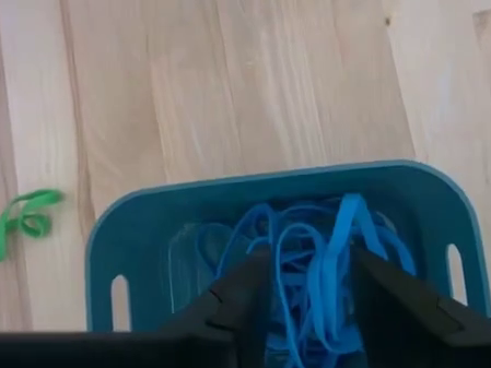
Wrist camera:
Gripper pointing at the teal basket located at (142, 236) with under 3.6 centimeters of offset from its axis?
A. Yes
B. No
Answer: B. No
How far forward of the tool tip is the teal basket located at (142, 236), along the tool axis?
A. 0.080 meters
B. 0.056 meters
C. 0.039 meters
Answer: B. 0.056 meters
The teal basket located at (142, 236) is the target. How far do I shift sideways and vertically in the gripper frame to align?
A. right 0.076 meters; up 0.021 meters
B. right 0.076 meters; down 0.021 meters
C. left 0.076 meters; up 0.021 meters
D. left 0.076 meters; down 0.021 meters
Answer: D. left 0.076 meters; down 0.021 meters
